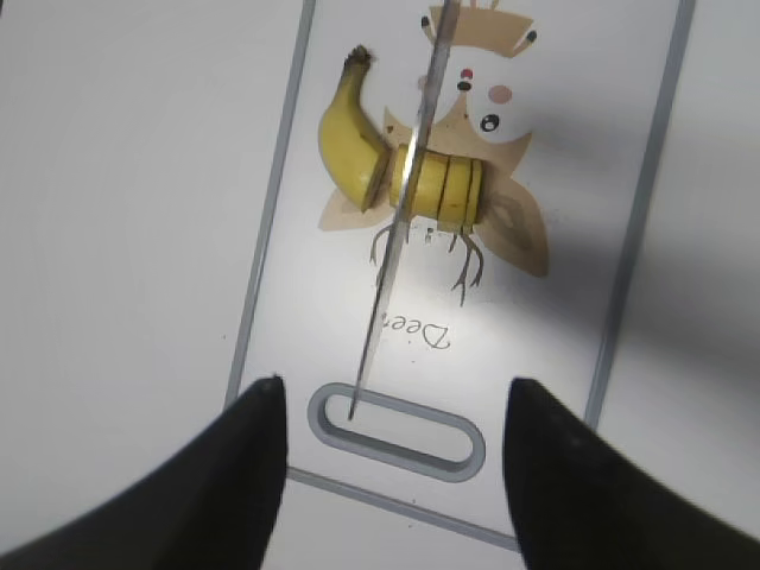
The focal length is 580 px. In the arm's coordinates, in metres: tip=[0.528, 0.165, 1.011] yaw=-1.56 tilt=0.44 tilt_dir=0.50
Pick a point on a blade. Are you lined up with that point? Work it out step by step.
Blade: at (418, 143)
Where the gripper would land: (470, 334)
Error right in the image ≈ -0.029 m
Error up in the image ≈ 0.109 m
Image right, in the arm's axes = (cos(yaw), sin(yaw)) = (cos(-1.56), sin(-1.56)) = (0.011, -1.000)
Image up, in the arm's axes = (-sin(yaw), cos(yaw)) = (1.000, 0.011)
Move = error right × image right + error up × image up = -0.029 × (0.011, -1.000) + 0.109 × (1.000, 0.011) = (0.109, 0.030) m
Goal = tip + move = (0.528, 0.165) + (0.109, 0.030) = (0.637, 0.195) m
Length of the move = √(0.109² + 0.030²) = 0.113 m
Lined up (within 0.02 m)? 0.113 ≥ 0.02, so no
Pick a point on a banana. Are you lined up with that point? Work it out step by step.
Banana: at (354, 151)
Where the gripper would land: (470, 334)
Error right in the image ≈ -0.061 m
Error up in the image ≈ 0.102 m
Image right, in the arm's axes = (cos(yaw), sin(yaw)) = (cos(-1.56), sin(-1.56)) = (0.011, -1.000)
Image up, in the arm's axes = (-sin(yaw), cos(yaw)) = (1.000, 0.011)
Move = error right × image right + error up × image up = -0.061 × (0.011, -1.000) + 0.102 × (1.000, 0.011) = (0.101, 0.062) m
Goal = tip + move = (0.528, 0.165) + (0.101, 0.062) = (0.629, 0.227) m
Length of the move = √(0.101² + 0.062²) = 0.119 m
Lined up (within 0.02 m)? 0.119 ≥ 0.02, so no
